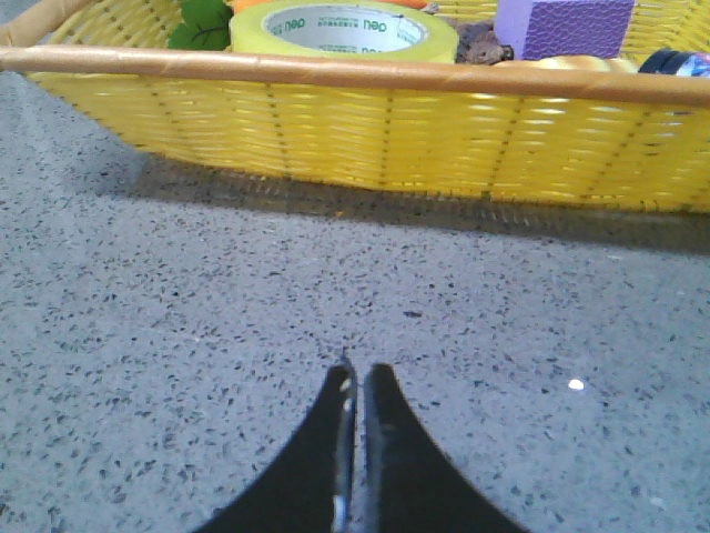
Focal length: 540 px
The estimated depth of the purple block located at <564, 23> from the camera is 31.2 cm.
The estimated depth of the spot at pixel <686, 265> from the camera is 21.9 cm.
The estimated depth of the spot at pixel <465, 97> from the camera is 18.8 cm.
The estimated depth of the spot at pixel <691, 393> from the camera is 16.8 cm.
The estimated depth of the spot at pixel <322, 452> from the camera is 8.1 cm.
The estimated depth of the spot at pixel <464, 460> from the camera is 14.8 cm.
